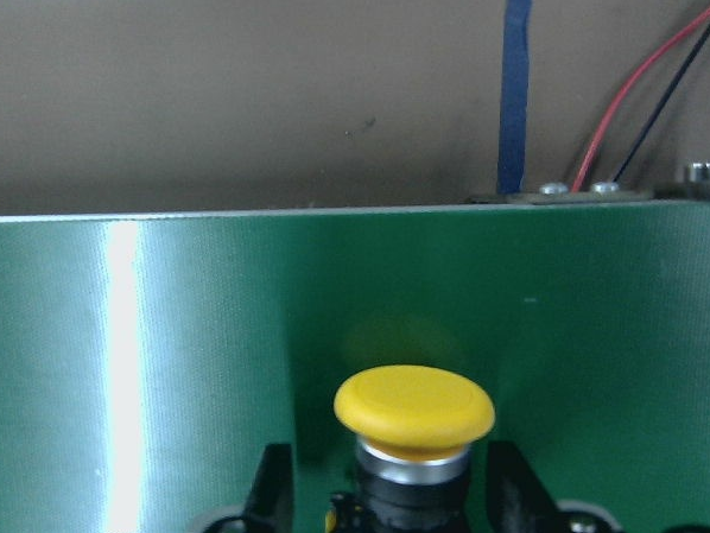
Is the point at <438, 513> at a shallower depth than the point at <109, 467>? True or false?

true

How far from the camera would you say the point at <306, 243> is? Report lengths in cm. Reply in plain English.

The camera is separated from the point at <306, 243> by 15.4 cm.

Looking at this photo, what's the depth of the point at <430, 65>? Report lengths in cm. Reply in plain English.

The z-distance from the camera to the point at <430, 65> is 21.5 cm.

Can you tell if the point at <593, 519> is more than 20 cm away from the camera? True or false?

false

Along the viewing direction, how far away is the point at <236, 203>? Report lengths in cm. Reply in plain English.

In camera coordinates, the point at <236, 203> has a depth of 22.2 cm.

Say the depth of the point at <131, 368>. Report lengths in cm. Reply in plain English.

The depth at the point at <131, 368> is 16.0 cm.

